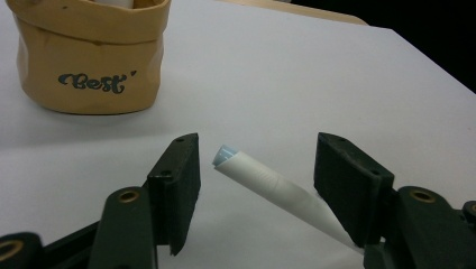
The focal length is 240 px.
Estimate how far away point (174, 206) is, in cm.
6.8
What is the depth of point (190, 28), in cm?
27.7
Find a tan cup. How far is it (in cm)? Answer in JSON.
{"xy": [91, 45], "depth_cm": 12.1}
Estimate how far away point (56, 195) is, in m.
0.126
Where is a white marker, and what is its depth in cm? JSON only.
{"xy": [235, 165], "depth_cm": 10.4}
